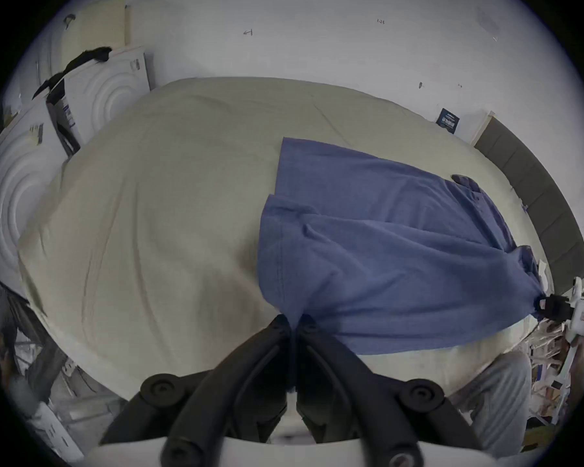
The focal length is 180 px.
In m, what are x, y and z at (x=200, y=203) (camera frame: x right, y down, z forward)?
(-0.112, -0.038, 0.208)

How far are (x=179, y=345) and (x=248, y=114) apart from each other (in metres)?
0.438

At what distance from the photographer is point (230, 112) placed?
0.365m

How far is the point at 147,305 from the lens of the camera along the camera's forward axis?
0.453ft

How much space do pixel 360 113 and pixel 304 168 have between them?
1.373 ft

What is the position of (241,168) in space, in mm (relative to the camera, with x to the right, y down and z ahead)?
(-72, -94, 248)

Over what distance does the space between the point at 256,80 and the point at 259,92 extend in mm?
289

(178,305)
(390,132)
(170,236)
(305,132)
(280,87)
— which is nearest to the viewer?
(178,305)

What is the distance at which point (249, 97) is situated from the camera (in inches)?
17.65

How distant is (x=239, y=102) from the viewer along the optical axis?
410mm

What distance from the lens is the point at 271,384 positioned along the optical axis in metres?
0.065

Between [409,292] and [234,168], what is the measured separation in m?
0.272

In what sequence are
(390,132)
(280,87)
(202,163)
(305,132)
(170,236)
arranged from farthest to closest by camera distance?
(280,87) → (390,132) → (305,132) → (202,163) → (170,236)

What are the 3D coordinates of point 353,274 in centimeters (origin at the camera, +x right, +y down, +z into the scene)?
(5.6, 3.7, 15.9)

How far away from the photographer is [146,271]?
0.510 feet

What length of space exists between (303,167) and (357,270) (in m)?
0.156

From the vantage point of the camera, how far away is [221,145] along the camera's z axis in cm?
27.8

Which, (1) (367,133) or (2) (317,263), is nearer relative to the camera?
(2) (317,263)

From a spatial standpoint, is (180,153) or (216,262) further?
(180,153)

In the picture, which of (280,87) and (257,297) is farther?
(280,87)

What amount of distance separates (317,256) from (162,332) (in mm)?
165

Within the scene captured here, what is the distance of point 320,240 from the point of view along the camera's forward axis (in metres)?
0.176

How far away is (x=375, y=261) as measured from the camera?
17.6 centimetres
